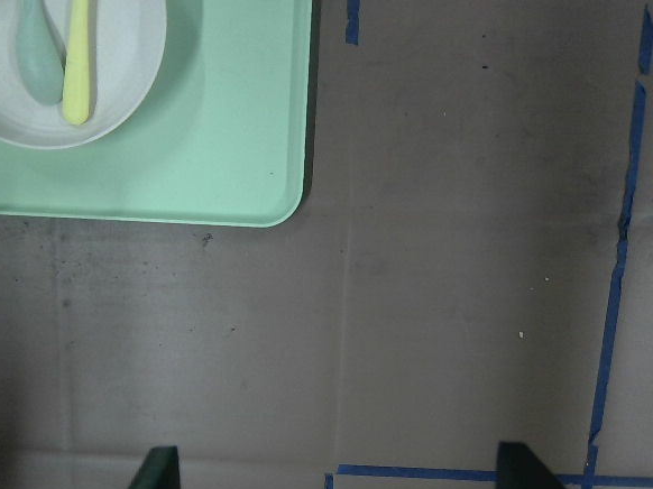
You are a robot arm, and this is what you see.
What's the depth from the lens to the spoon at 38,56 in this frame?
41.6 centimetres
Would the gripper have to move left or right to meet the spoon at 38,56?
left
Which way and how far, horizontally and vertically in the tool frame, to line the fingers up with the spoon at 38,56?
left by 22.1 centimetres / up by 20.2 centimetres
